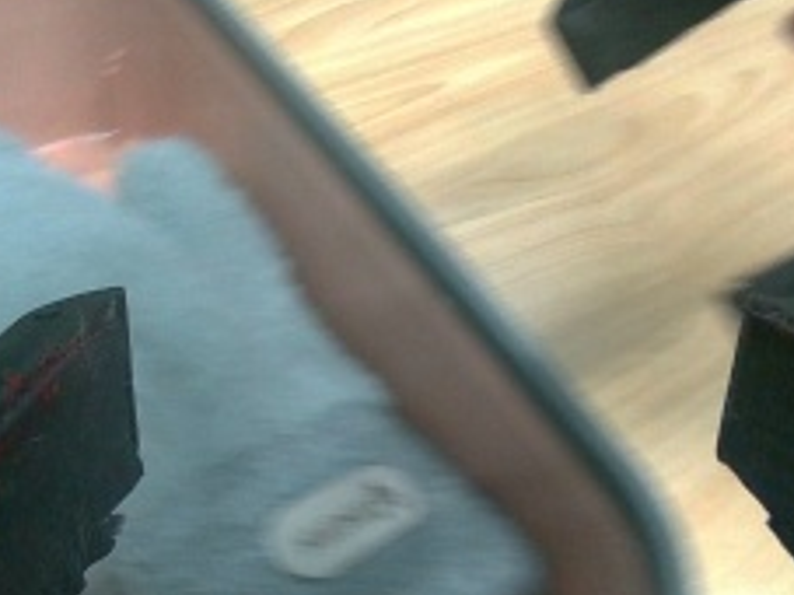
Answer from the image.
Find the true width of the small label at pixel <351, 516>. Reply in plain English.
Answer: Around 1.7 centimeters across.
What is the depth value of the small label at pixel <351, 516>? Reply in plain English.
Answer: I'd say 16.0 centimeters.
